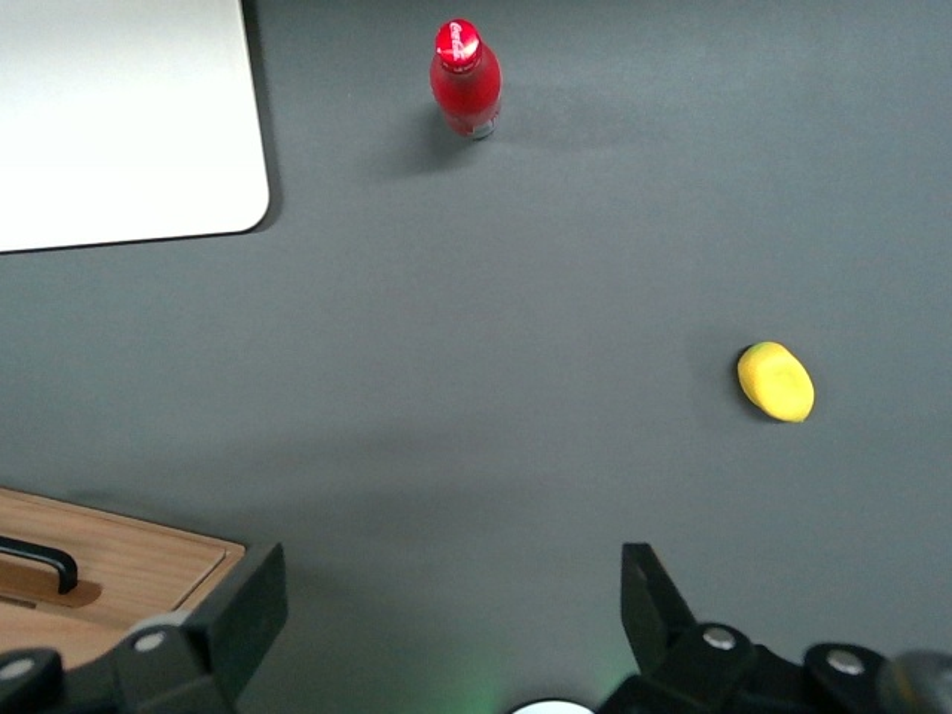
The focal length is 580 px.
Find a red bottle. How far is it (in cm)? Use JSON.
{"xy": [464, 67], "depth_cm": 35.4}
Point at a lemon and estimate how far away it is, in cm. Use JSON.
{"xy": [775, 380], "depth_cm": 52.7}
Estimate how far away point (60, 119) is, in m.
0.53
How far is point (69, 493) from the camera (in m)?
0.61
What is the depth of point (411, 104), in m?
0.53
